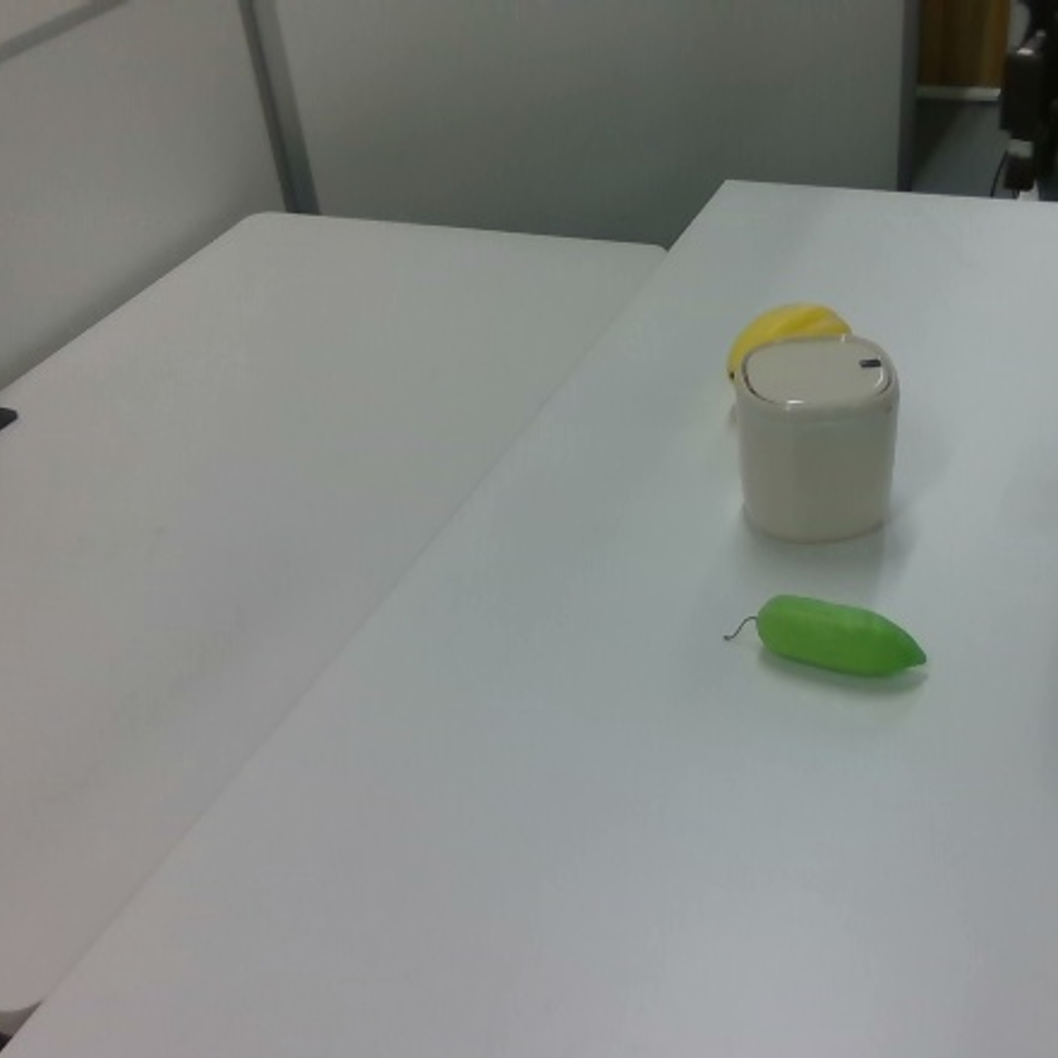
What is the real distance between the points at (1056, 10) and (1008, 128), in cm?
8.1
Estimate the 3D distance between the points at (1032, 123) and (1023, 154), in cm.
3.4
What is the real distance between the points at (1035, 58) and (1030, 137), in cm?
6.3
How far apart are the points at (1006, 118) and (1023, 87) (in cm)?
2.5
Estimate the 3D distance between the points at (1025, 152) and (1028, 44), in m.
0.076
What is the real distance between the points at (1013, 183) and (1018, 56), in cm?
9.8
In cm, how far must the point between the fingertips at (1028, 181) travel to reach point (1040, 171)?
2.2
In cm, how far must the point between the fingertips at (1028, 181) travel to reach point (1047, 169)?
2.3
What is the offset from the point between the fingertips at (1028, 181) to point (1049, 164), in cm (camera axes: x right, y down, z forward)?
1.8, -1.5, 0.8
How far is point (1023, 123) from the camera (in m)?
1.025
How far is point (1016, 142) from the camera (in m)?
1.050
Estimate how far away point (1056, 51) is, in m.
1.018
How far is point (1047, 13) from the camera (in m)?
1.001
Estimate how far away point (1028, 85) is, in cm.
100.2
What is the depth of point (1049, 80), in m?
1.031
